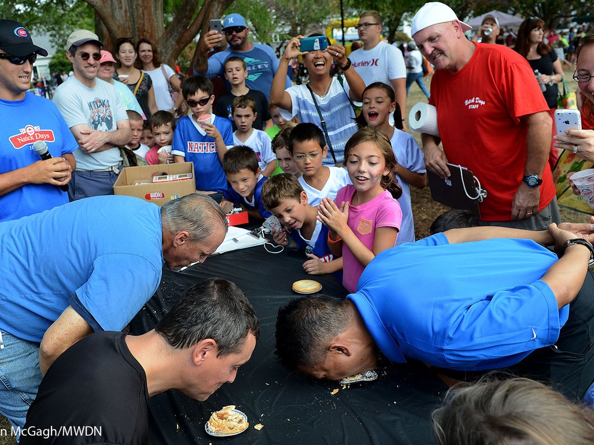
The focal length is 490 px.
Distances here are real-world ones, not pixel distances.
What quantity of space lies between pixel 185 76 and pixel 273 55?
1995 millimetres

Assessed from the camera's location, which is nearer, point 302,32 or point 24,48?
point 24,48

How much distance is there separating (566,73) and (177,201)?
2283 cm

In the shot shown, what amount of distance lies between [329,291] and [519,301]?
1.35 meters

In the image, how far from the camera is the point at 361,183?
9.48 feet

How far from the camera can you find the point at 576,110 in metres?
2.09

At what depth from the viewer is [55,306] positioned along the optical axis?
2.05 meters

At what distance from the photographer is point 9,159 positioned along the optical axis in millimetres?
2849

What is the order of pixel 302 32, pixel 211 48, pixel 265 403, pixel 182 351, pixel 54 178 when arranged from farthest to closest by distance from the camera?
pixel 302 32 > pixel 211 48 > pixel 54 178 > pixel 265 403 > pixel 182 351

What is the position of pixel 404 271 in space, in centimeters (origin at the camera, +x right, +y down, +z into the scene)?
(42, 19, 193)

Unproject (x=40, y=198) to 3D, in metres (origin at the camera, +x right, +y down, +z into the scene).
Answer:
(-1.53, -0.14, 2.96)

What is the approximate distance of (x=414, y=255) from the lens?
2009mm

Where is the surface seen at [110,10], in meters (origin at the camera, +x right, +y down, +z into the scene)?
(-2.98, -3.39, 7.88)

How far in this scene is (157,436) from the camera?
6.30 feet

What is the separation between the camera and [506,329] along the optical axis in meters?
1.72

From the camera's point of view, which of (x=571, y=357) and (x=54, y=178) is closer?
(x=571, y=357)

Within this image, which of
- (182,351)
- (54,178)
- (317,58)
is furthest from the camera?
(317,58)

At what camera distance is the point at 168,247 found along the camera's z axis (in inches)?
85.6

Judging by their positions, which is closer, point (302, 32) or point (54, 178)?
point (54, 178)

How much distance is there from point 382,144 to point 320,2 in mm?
39300

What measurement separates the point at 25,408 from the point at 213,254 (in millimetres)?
1694

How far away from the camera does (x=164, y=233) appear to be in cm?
215

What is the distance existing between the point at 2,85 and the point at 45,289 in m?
1.56
